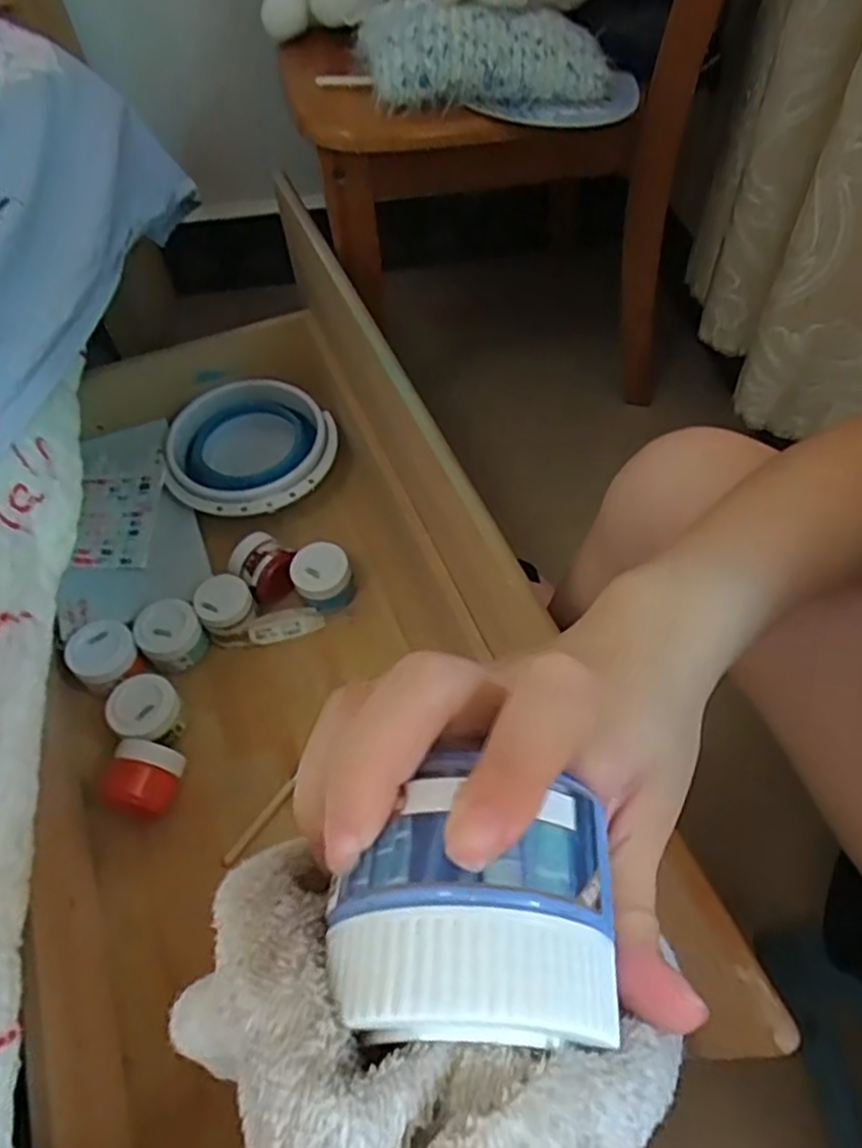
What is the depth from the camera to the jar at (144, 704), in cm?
70.6
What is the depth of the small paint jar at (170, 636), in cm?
75.2
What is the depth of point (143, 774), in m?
0.643
